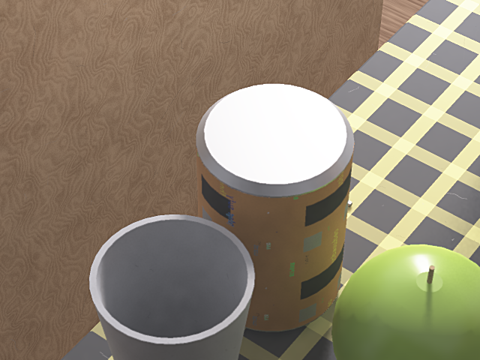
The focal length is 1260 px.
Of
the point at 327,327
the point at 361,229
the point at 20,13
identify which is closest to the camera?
the point at 327,327

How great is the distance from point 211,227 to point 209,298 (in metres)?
0.046

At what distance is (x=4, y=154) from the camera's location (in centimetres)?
81.7

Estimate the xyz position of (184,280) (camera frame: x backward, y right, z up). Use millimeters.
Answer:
(-601, -27, -48)

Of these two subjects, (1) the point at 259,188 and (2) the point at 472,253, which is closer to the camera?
(1) the point at 259,188

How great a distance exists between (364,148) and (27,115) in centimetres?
22.9

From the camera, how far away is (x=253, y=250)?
0.592m

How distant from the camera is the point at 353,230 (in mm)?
689

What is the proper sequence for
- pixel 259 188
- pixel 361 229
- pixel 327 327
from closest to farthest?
pixel 259 188
pixel 327 327
pixel 361 229

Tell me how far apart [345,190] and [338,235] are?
3.0 centimetres

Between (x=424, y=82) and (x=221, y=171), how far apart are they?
0.242 metres

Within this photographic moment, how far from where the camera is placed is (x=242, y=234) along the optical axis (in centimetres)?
58.6

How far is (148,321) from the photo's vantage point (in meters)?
0.613

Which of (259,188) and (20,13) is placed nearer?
(259,188)

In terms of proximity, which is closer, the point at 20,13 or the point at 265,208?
the point at 265,208

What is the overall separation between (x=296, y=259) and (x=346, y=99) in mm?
188

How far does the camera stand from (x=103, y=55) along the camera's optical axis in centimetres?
86.0

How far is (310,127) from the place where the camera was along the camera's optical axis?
587mm

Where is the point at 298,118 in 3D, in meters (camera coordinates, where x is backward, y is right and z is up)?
(-0.591, 0.027, 0.029)

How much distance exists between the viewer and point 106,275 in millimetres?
569

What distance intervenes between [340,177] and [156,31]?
0.360 meters

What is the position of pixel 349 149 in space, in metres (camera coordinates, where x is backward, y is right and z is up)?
(-0.581, 0.051, 0.014)

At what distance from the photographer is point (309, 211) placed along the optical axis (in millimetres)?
575
